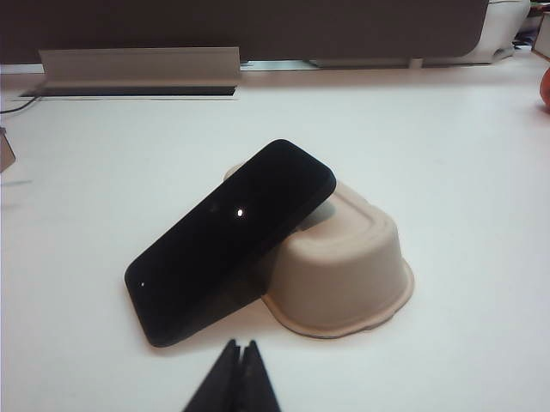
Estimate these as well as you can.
Distance of the upturned tray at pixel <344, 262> from the gripper fingertips? A rough figure will do. Tell me briefly.
=> About 153 millimetres straight-line.
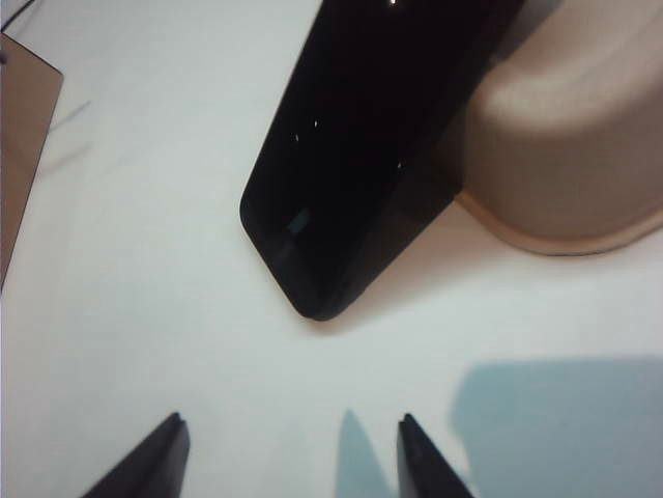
Distance of the cream tray at pixel <579, 156> from the gripper fingertips? A rough figure will do. Tell me briefly.
=> About 110 millimetres straight-line.
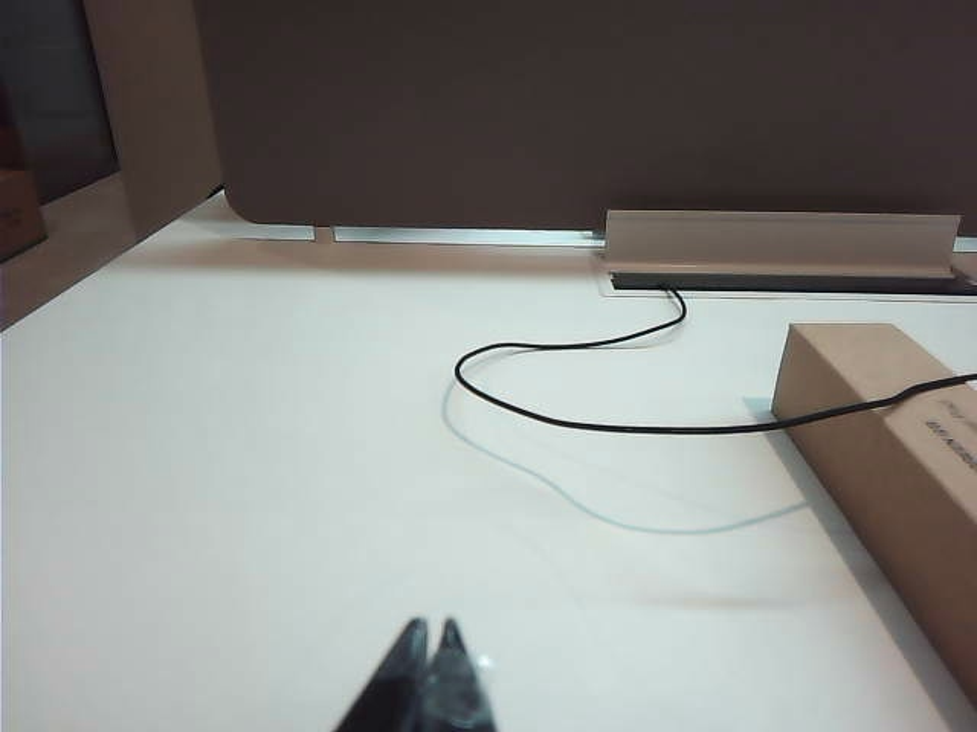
Distance of the box at pixel <901, 443> from the gripper fingertips? A rough figure will do. Tell me briefly.
=> About 298 millimetres straight-line.
